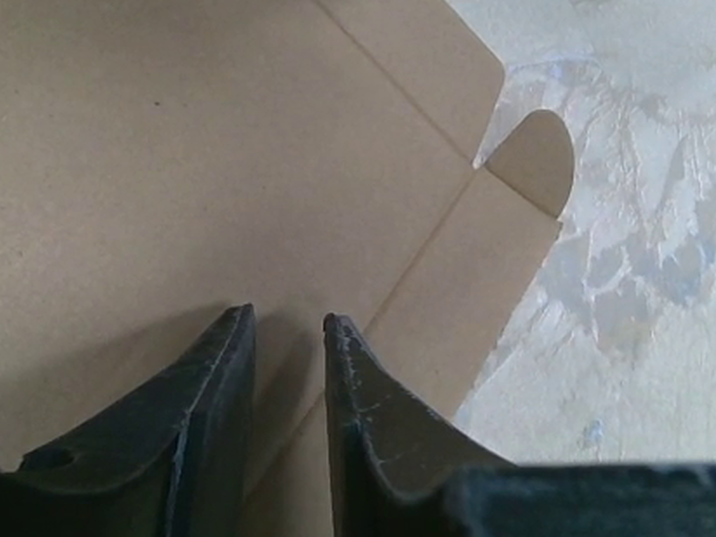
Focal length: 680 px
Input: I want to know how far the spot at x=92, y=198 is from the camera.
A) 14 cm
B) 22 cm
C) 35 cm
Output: A)
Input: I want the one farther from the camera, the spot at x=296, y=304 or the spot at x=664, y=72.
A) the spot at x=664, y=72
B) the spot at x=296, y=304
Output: A)
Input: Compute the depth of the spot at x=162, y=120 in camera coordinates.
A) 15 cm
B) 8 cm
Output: A)
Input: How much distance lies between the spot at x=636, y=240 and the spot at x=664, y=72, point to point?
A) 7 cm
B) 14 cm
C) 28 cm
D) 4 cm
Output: A)
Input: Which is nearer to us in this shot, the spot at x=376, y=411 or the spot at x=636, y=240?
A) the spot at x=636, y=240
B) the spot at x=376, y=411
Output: B)
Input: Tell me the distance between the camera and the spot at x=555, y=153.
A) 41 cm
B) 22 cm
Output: B)
